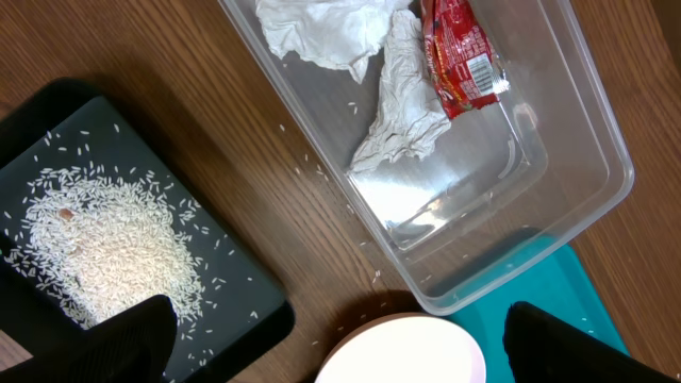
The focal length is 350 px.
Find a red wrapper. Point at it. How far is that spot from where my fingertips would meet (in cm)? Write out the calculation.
Where the fingertips would meet: pixel (338, 314), depth: about 9.5 cm
Red wrapper: pixel (469, 83), depth: about 28.5 cm
Ahead = object depth - fingertip depth = 28.5 - 9.5 = 19.0 cm
Right of the fingertips: about 10.7 cm
Down from the fingertips: about -12.4 cm
Straight-line distance = sqrt(ahead^2 + right^2 + down^2) = sqrt(19.0^2 + 10.7^2 + (-12.4)^2) = 25.1 cm
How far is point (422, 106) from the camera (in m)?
0.308
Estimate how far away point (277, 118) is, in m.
0.308
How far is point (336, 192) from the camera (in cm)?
32.9
